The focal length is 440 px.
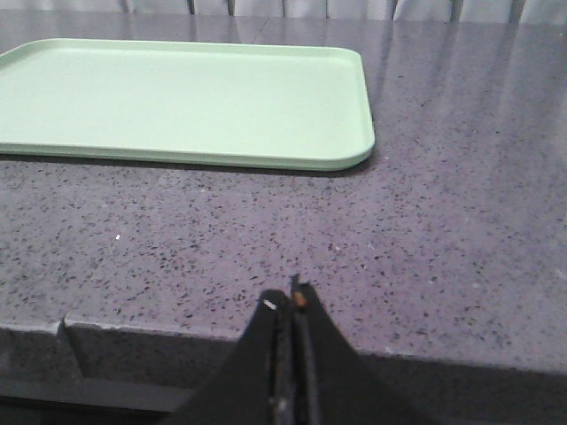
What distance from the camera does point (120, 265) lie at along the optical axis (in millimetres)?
212

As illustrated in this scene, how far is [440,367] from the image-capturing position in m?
0.170

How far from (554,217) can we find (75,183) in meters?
0.283

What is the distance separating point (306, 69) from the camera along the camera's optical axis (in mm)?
459

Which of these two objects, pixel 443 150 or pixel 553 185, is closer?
pixel 553 185

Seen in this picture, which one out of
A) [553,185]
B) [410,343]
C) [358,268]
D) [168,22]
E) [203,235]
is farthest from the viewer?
[168,22]

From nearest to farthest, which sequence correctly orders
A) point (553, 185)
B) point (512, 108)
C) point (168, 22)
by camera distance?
point (553, 185) → point (512, 108) → point (168, 22)

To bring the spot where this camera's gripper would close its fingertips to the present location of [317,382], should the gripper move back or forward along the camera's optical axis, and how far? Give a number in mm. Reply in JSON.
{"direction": "back", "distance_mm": 45}

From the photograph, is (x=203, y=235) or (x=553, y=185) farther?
(x=553, y=185)

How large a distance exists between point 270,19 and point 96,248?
0.560 m

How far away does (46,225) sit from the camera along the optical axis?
23.8cm

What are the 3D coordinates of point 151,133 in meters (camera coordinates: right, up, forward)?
(-0.097, 0.052, 0.329)

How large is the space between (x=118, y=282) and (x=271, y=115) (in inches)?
7.95

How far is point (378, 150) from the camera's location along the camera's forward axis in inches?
12.31

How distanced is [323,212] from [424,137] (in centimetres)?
12.9

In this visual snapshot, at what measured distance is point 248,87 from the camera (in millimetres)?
413

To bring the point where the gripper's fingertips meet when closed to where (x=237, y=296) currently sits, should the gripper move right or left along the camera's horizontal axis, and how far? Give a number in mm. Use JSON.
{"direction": "left", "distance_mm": 22}

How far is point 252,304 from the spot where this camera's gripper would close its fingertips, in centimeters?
7.8

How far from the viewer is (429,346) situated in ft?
0.570

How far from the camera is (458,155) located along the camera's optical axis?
12.12 inches

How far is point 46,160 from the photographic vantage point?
0.298m

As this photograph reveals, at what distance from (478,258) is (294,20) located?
0.559 meters

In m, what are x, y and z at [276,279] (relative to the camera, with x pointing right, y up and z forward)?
(-0.002, -0.036, 0.204)

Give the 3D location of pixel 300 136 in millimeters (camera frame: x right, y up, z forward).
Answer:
(15, 49, 326)

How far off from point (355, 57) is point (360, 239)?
300 mm

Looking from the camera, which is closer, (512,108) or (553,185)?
(553,185)

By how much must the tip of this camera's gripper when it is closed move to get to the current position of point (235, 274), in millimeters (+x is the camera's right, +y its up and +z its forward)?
(-25, -3, 90)
